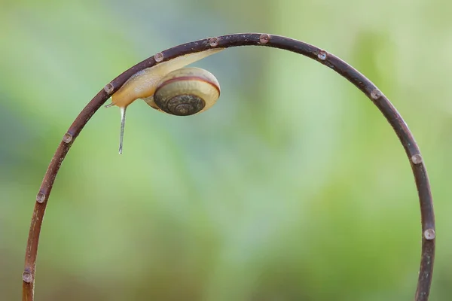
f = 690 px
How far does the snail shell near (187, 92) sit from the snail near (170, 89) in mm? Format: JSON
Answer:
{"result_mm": 4}
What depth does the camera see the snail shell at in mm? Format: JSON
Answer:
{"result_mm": 144}
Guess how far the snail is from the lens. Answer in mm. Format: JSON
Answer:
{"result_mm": 144}
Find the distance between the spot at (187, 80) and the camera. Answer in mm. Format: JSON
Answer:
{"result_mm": 143}
